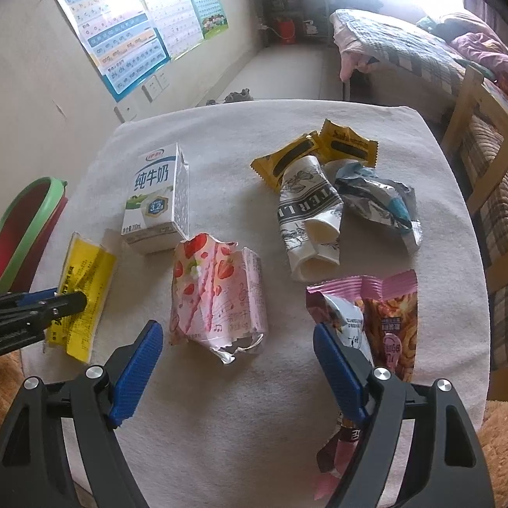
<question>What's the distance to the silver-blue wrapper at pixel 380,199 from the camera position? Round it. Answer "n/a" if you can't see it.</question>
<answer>Approx. 6 inches.</answer>
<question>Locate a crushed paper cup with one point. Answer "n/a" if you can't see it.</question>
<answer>309,218</answer>
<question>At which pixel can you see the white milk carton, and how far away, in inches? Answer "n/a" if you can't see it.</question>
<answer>156,199, 8 inches</answer>
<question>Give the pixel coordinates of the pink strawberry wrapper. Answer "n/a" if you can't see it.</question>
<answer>217,297</answer>
